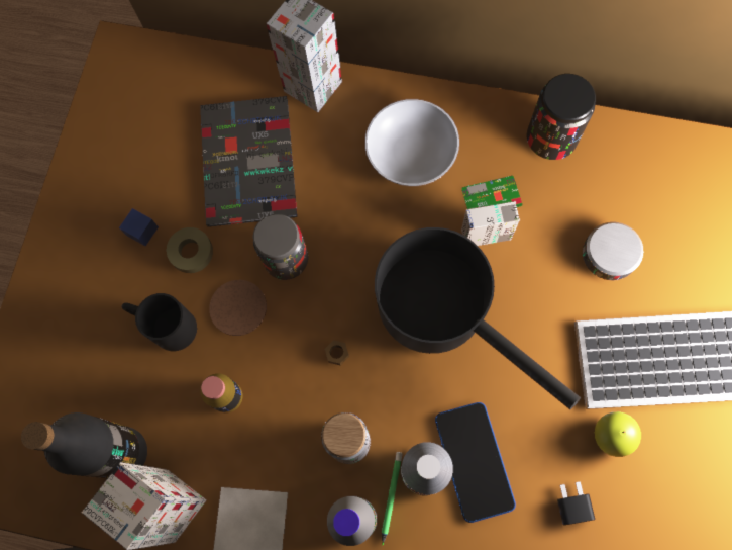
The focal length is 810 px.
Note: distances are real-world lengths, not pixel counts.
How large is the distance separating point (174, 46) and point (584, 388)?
34.43 inches

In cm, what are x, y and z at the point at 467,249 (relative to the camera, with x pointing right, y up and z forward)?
(15.1, 3.8, 119.1)

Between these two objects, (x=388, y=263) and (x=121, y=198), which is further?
(x=121, y=198)

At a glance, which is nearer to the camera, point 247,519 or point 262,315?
point 247,519

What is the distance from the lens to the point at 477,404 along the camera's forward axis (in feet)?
3.878

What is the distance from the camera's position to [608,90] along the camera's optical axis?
146.6cm

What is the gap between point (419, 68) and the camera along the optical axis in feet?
5.019

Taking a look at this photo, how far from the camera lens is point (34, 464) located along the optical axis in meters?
1.188

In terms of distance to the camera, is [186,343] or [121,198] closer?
[186,343]

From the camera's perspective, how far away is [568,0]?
124.7 centimetres

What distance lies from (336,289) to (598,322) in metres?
0.396

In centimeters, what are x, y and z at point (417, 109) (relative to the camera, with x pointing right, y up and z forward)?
(8.3, 26.7, 130.1)

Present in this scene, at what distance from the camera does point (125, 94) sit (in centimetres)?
135.2

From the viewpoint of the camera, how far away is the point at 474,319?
48.09 inches

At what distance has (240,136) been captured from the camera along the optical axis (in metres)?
1.311

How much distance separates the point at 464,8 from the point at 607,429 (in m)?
0.702

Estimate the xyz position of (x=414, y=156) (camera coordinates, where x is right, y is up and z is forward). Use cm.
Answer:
(7.8, 19.1, 129.9)

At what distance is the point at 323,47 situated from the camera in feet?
3.921

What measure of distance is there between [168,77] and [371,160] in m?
0.387

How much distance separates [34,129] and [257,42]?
105.0cm

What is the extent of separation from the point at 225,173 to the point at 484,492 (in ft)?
2.070
